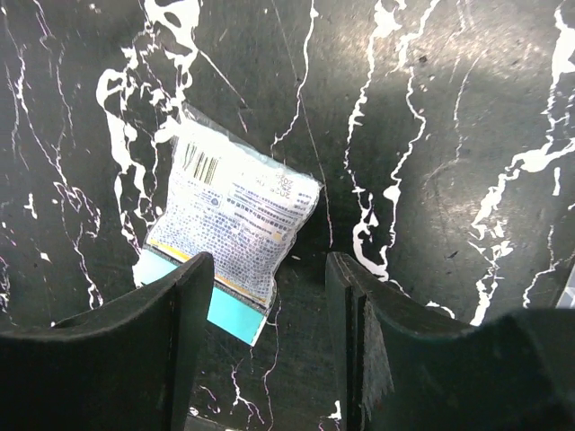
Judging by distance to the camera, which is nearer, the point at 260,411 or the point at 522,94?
the point at 522,94

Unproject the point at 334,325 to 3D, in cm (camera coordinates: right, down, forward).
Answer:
(1.7, 3.8, 12.5)

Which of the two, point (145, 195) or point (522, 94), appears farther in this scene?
point (145, 195)

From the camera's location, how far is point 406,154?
151mm

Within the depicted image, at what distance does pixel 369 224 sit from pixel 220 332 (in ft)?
0.36

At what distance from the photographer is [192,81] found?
0.17 m

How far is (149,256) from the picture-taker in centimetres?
20.3

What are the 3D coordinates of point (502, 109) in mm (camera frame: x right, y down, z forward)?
(84, -43, 137)

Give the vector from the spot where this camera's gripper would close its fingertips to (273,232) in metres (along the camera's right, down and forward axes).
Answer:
(0.001, -0.011, 0.013)

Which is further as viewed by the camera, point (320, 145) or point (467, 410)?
point (320, 145)

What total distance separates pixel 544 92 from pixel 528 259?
68 mm

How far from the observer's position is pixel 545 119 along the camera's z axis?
0.13m

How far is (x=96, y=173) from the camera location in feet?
0.64

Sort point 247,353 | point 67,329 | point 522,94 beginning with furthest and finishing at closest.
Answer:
1. point 247,353
2. point 522,94
3. point 67,329

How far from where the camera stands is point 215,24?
154 mm

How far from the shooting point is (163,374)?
0.09 metres

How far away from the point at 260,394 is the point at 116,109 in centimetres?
18.3

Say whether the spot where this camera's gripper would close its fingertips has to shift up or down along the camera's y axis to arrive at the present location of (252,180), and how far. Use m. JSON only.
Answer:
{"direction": "up", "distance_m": 0.035}

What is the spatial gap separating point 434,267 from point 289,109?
98 millimetres

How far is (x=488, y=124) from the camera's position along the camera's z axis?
140 mm

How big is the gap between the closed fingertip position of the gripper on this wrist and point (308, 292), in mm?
46

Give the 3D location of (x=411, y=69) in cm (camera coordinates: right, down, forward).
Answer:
(4.9, -6.0, 14.1)

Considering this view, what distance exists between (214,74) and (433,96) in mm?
96

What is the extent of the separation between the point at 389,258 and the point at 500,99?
0.08 metres

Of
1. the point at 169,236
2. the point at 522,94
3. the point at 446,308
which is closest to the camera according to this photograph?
the point at 522,94

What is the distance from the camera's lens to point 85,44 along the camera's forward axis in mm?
173

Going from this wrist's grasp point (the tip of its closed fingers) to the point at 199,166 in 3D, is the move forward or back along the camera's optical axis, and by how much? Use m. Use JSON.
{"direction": "forward", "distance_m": 0.026}
